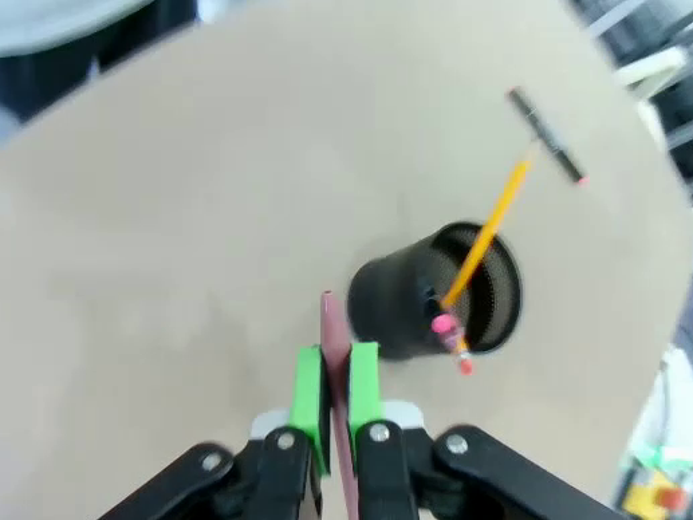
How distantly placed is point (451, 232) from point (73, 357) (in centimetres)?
25.5

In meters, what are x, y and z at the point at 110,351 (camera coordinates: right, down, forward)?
(-0.153, 0.061, 0.287)

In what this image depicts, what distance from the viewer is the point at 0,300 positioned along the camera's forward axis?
26.1 centimetres

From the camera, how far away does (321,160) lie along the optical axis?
378 millimetres

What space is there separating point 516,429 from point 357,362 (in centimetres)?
33.2

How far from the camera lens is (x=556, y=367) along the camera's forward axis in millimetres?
440

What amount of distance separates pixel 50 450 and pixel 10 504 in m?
0.05

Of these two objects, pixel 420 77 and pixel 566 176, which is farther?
pixel 566 176

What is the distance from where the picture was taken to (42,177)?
28.6cm

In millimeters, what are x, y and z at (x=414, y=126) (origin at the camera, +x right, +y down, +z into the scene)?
(62, -120, 423)

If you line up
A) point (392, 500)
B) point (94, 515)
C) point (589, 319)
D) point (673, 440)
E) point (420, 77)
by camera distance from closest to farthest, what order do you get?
1. point (392, 500)
2. point (94, 515)
3. point (420, 77)
4. point (589, 319)
5. point (673, 440)

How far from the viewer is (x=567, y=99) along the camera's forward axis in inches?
21.09

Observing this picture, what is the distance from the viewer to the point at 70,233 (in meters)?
0.29

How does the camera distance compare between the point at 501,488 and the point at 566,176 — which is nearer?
the point at 501,488

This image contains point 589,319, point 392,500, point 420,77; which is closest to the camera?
point 392,500

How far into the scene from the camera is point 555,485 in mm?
85

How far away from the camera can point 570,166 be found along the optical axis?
0.51 metres

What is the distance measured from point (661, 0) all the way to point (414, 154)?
382.0 centimetres

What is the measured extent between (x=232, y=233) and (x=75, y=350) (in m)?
0.14

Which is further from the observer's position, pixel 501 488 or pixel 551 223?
pixel 551 223

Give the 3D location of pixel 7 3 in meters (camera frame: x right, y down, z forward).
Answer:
(-0.332, -0.250, 0.345)

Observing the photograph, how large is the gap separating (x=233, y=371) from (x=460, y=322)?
0.17 metres

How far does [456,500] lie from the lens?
9.7 cm
